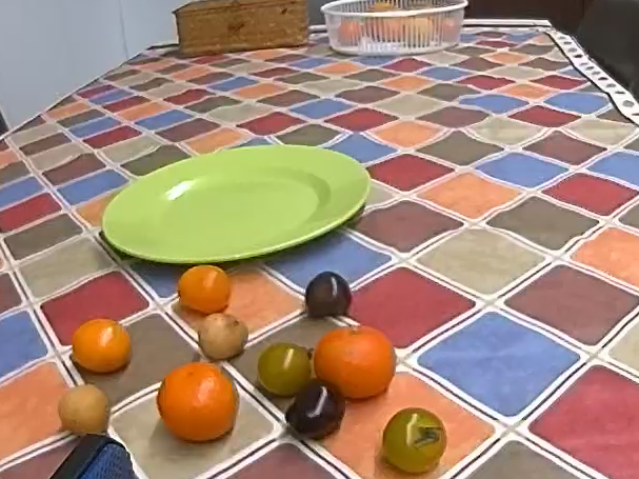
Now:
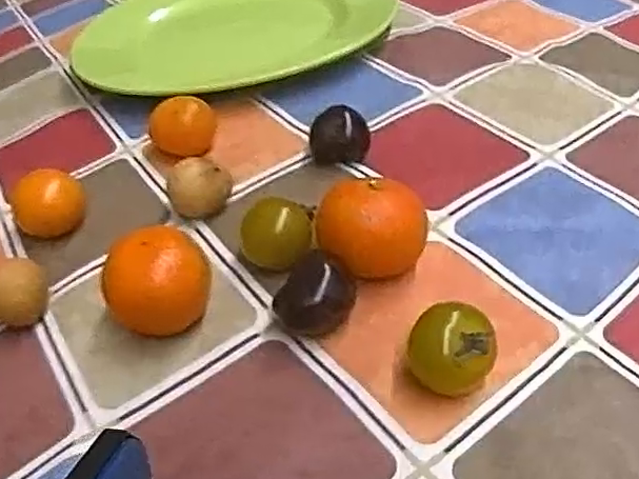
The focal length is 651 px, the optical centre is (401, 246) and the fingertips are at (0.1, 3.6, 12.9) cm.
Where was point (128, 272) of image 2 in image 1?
[179, 395]
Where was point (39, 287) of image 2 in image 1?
[104, 408]
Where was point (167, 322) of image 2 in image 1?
[207, 431]
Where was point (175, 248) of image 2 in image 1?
[213, 377]
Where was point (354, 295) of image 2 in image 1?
[343, 410]
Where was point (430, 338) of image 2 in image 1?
[397, 433]
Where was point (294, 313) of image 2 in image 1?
[301, 422]
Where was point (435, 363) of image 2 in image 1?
[402, 450]
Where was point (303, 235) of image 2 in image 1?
[305, 369]
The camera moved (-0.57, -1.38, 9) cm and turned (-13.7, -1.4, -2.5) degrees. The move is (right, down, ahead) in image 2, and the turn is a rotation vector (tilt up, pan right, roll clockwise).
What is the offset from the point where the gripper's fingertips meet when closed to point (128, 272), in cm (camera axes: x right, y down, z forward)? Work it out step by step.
Match in image 1: (179, 395)
Lens distortion: large, but it mostly cancels out here
Without the rotation = (179, 395) rotated by (13.7, 1.4, 2.5) degrees = (199, 227)
Parallax in x = 199 − 128 = 71 px
Pixels from centre = 199 − 401 = -202 px
Depth = (focal length × move right − pixels from centre × move ahead) / parallax = (651 × (-0.57) − (-202) × 9) / 71 = (-371.07 − (-1818)) / 71 = 1446.93 / 71 = 20.4 cm
Right of the camera ≈ -9.1 cm
Down from the camera ≈ 0.9 cm
From the fingertips = (right, down, depth) − fingertips = (-9.1, 0.9, 20.4) − (0.1, 3.6, 12.9) = (-9.2, -2.7, 7.5) cm
Between the fingers? no
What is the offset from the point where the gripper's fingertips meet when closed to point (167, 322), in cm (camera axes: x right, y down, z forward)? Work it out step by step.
Match in image 1: (207, 431)
Lens distortion: too large to triangulate
Depth ≈ 21.0 cm
Right of the camera ≈ -7.9 cm
Down from the camera ≈ 2.6 cm
From the fingertips = (right, down, depth) − fingertips = (-7.9, 2.6, 21.0) − (0.1, 3.6, 12.9) = (-8.0, -1.0, 8.1) cm
Between the fingers? no
